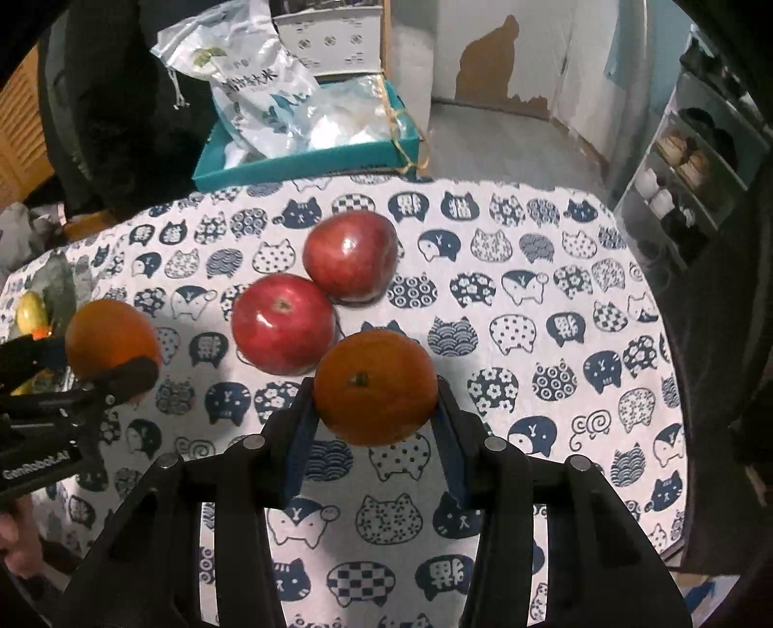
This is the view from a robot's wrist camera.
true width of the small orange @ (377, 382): 4.2 cm
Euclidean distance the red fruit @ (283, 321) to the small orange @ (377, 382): 10.2 cm
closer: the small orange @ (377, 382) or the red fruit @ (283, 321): the small orange
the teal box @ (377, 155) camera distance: 38.4 cm
